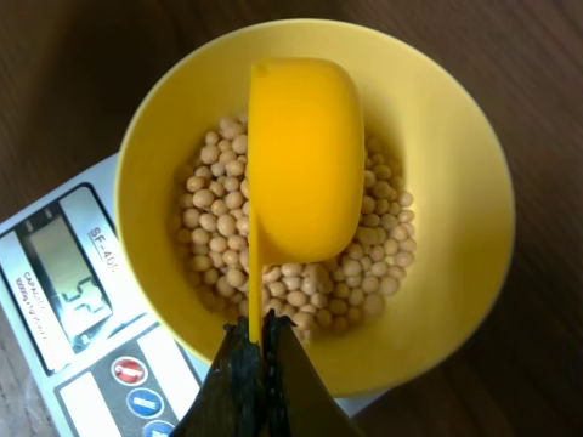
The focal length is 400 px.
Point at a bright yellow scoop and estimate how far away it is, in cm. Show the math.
Location: (306, 131)
Edges: (250, 200), (361, 200)
Apparent size = 361 - 250 = 111 px
True size ≈ 3.0 cm
Distance from the camera = focal length · true size / apparent size = 400 · 3.0 / 111 = 10.8 cm
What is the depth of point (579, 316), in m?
0.19
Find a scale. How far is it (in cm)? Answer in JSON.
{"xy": [118, 376], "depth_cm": 16.4}
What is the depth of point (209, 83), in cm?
14.0
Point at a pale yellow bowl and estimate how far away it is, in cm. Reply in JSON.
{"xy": [425, 115], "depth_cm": 13.8}
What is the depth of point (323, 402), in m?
0.06
